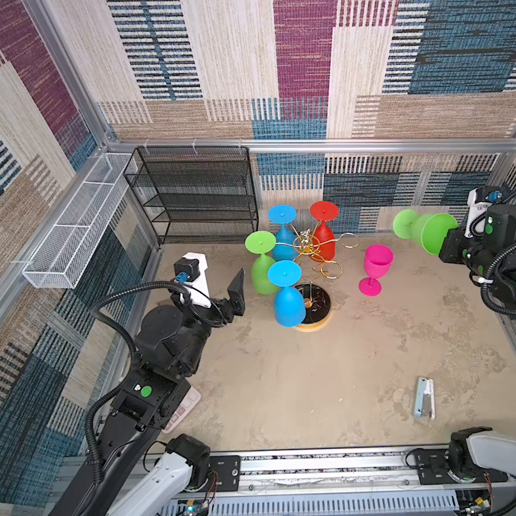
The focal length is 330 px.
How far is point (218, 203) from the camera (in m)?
1.15
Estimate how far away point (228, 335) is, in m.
0.99
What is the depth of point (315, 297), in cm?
102.8
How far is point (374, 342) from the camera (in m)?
0.95
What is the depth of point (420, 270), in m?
1.13
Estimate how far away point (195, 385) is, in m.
0.88
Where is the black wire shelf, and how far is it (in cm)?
(216, 187), 110.1 cm
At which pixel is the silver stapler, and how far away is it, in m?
(425, 388), 0.849 m
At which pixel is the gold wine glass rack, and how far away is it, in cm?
(317, 302), 101.9 cm
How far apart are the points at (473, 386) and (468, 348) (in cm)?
11.1
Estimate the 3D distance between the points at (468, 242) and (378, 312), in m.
0.48
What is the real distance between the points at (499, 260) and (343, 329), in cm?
57.9
